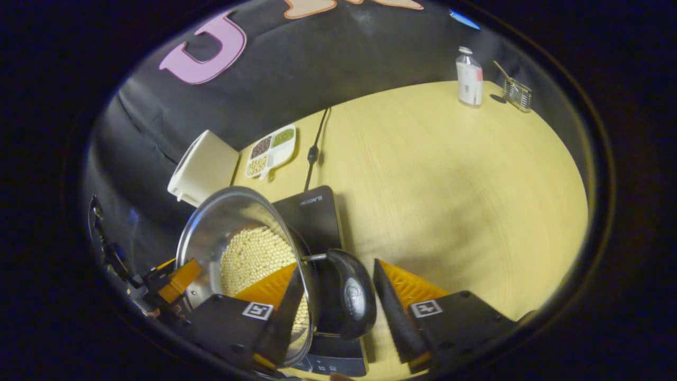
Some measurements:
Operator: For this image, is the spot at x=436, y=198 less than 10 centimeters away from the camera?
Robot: No.
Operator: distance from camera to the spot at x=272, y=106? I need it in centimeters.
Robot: 40.8 centimeters.
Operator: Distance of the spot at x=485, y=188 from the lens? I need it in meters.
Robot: 0.167 meters.
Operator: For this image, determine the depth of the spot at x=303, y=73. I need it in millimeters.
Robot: 324 millimeters.
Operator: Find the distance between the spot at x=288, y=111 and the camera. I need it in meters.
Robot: 0.436 meters.
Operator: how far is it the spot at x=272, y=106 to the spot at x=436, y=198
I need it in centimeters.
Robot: 48.9 centimeters.
